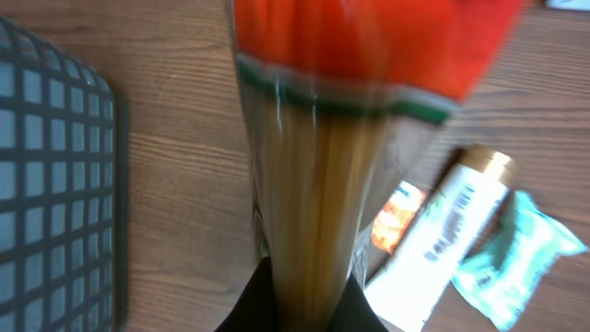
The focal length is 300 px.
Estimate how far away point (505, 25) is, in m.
0.330
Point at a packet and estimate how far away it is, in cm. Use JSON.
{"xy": [496, 278], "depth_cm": 30.5}
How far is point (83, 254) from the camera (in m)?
0.290
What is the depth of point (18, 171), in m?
0.219
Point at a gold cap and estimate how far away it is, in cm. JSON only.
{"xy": [482, 158], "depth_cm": 31.1}
